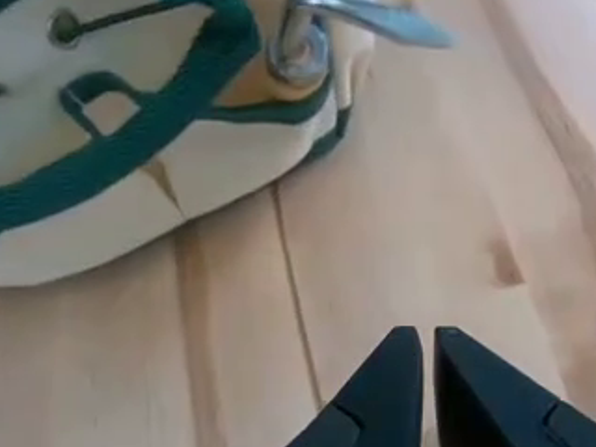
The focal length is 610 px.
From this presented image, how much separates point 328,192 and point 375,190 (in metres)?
0.020

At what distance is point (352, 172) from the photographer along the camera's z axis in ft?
0.856

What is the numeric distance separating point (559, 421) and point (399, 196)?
0.617 ft

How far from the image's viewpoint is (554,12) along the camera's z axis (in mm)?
288

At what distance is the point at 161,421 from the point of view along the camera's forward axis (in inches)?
8.72

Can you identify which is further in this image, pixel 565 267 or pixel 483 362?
pixel 565 267

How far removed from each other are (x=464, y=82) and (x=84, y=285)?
0.186 metres

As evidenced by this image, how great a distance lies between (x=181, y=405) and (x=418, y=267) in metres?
0.102

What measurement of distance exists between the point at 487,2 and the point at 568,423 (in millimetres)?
274

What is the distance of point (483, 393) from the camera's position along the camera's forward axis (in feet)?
0.249

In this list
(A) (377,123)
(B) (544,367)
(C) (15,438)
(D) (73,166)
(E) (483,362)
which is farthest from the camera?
(A) (377,123)

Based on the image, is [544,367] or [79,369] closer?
[544,367]

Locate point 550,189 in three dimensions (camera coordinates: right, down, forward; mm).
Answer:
(105, -15, 241)

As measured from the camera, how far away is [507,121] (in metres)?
0.261

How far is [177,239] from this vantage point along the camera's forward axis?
10.17 inches

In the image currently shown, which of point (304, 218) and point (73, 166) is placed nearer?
point (73, 166)

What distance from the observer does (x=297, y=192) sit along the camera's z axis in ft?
0.854

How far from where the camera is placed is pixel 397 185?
10.00 inches

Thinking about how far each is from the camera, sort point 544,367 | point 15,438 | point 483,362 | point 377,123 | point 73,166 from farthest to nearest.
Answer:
point 377,123
point 15,438
point 544,367
point 73,166
point 483,362

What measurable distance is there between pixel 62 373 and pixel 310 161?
0.129m

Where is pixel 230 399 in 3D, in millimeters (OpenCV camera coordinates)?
(-24, 64, 221)

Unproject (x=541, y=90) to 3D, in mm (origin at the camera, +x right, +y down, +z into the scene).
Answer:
(110, -61, 266)

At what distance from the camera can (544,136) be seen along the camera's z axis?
25.4 cm
